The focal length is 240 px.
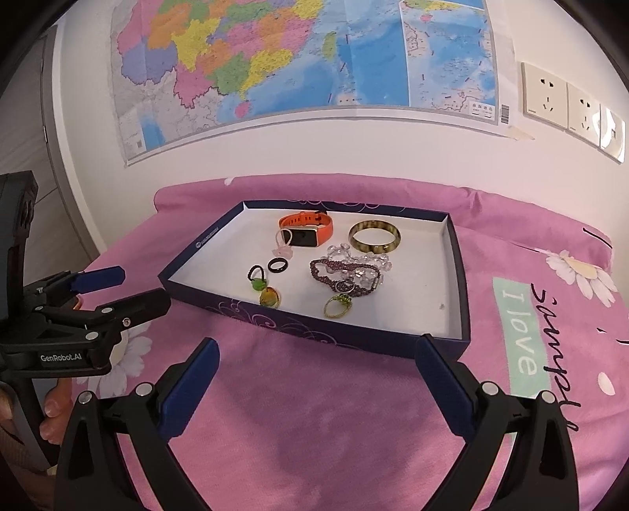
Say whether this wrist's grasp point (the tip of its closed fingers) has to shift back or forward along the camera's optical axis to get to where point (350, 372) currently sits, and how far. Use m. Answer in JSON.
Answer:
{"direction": "forward", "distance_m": 0.031}

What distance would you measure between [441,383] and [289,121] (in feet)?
1.302

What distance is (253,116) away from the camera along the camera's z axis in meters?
0.346

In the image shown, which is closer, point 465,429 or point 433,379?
point 465,429

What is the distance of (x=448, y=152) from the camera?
0.279 m

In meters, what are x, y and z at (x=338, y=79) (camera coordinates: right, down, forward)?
(0.033, -0.279, 0.267)

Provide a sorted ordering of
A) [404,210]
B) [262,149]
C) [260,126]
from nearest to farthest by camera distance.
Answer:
[404,210]
[260,126]
[262,149]

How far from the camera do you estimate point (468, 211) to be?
0.296 metres

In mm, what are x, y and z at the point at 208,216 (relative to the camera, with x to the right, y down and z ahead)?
(-201, -104, 413)

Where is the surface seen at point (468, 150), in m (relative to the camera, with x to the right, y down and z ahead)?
(0.219, -0.175, 0.264)

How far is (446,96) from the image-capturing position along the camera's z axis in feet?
0.747

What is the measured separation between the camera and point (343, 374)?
0.523 feet

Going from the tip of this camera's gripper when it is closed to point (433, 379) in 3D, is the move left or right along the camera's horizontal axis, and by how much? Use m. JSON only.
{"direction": "right", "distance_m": 0.048}

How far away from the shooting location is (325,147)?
1.135 feet

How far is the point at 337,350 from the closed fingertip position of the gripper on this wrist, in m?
0.054

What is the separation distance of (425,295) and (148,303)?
0.220m

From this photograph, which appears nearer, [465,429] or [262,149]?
[465,429]

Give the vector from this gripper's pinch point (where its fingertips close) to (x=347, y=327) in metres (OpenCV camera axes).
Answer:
(0.020, 0.001, 0.029)

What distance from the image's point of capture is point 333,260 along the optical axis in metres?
0.247

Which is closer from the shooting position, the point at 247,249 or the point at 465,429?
the point at 465,429

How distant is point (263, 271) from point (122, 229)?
0.954 metres

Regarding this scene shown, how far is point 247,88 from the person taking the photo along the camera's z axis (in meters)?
0.312

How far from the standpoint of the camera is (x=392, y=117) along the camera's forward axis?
27.9 cm

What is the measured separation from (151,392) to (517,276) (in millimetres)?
316

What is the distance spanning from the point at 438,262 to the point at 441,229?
6.0cm

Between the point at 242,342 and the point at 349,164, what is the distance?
302 millimetres

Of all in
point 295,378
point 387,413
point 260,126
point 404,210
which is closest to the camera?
point 387,413
